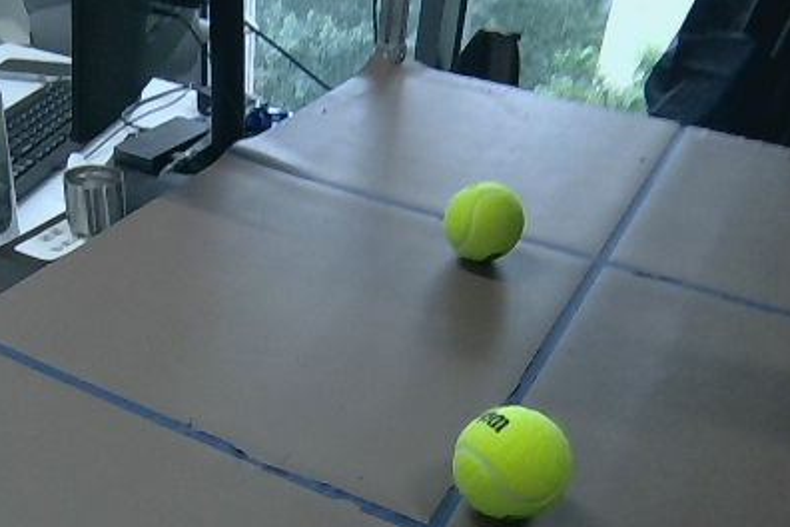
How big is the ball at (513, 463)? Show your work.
Actual size ≈ 6.7 cm
Edges: (453, 463), (571, 463)
Size in pixels = 571 − 453 = 118 px
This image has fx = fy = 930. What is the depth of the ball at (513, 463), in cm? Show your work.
Distance from the camera = focal length × actual size / size in pixels = 930 × 6.7 / 118 = 52.8 cm
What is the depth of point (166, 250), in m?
0.825
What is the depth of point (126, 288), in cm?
76.8
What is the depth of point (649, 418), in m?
0.658
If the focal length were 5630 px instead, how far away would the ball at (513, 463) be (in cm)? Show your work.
Distance from the camera = focal length × actual size / size in pixels = 5630 × 6.7 / 118 = 319.7 cm
